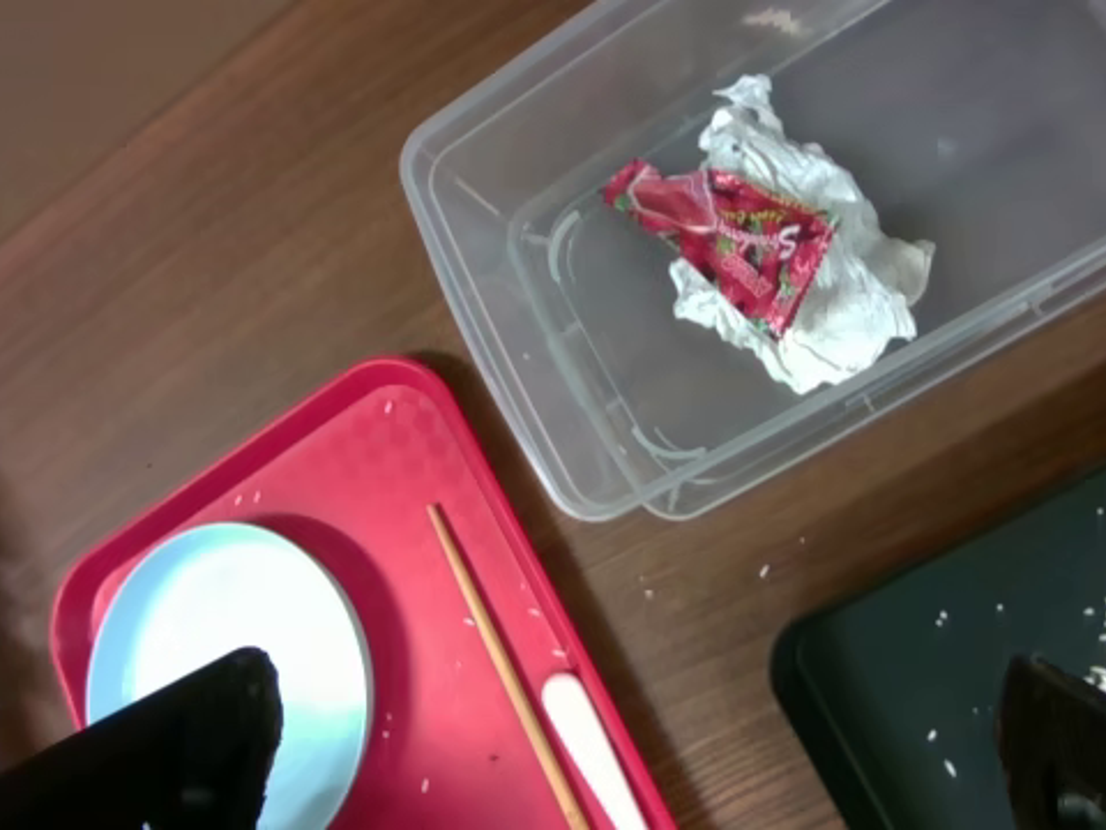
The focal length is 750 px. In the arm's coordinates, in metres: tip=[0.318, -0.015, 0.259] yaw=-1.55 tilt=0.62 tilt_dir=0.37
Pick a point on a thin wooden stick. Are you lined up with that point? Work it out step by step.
Thin wooden stick: pixel (554, 771)
Spot straight below the gripper: (774, 567)
Error right in the image ≈ -0.108 m
Error up in the image ≈ -0.101 m
Image right, in the arm's axes = (cos(yaw), sin(yaw)) = (cos(-1.55), sin(-1.55)) = (0.021, -1.000)
Image up, in the arm's axes = (-sin(yaw), cos(yaw)) = (1.000, 0.021)
Move = error right · image right + error up · image up = -0.108 · (0.021, -1.000) + (-0.101) · (1.000, 0.021) = (-0.103, 0.106) m
Target = tip + move = (0.318, -0.015) + (-0.103, 0.106) = (0.215, 0.091) m
Distance to move = √((-0.103)² + 0.106²) = 0.148 m
Lined up (within 0.02 m)? 0.148 ≥ 0.02, so no
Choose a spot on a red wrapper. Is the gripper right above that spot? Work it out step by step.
Red wrapper: pixel (747, 234)
Spot straight below the gripper: (774, 567)
Error right in the image ≈ -0.005 m
Error up in the image ≈ 0.145 m
Image right, in the arm's axes = (cos(yaw), sin(yaw)) = (cos(-1.55), sin(-1.55)) = (0.021, -1.000)
Image up, in the arm's axes = (-sin(yaw), cos(yaw)) = (1.000, 0.021)
Move = error right · image right + error up · image up = -0.005 · (0.021, -1.000) + 0.145 · (1.000, 0.021) = (0.145, 0.008) m
Target = tip + move = (0.318, -0.015) + (0.145, 0.008) = (0.463, -0.007) m
Distance to move = √(0.145² + 0.008²) = 0.145 m
Lined up (within 0.02 m)? 0.145 ≥ 0.02, so no
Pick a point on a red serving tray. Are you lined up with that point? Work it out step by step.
Red serving tray: pixel (332, 480)
Spot straight below the gripper: (774, 567)
Error right in the image ≈ -0.244 m
Error up in the image ≈ 0.042 m
Image right, in the arm's axes = (cos(yaw), sin(yaw)) = (cos(-1.55), sin(-1.55)) = (0.021, -1.000)
Image up, in the arm's axes = (-sin(yaw), cos(yaw)) = (1.000, 0.021)
Move = error right · image right + error up · image up = -0.244 · (0.021, -1.000) + 0.042 · (1.000, 0.021) = (0.037, 0.245) m
Target = tip + move = (0.318, -0.015) + (0.037, 0.245) = (0.355, 0.230) m
Distance to move = √(0.037² + 0.245²) = 0.248 m
Lined up (within 0.02 m)? 0.248 ≥ 0.02, so no
